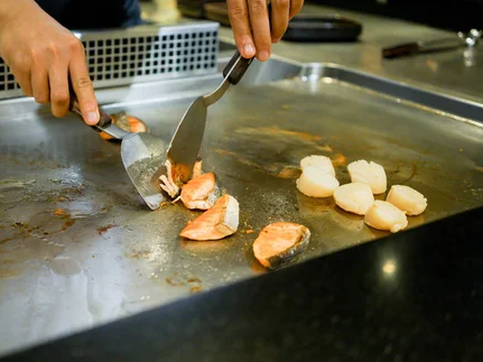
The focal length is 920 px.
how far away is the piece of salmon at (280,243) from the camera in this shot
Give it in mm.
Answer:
~823 millimetres.
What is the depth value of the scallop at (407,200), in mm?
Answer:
~910 millimetres.
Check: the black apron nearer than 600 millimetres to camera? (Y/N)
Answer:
N.
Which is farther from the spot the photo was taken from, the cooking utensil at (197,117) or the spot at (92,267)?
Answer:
The cooking utensil at (197,117).
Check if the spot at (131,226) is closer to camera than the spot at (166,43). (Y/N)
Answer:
Y.
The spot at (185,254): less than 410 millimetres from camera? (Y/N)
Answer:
N.
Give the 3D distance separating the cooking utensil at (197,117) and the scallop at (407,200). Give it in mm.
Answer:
~231 millimetres.
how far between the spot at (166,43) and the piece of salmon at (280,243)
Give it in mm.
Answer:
~521 millimetres.
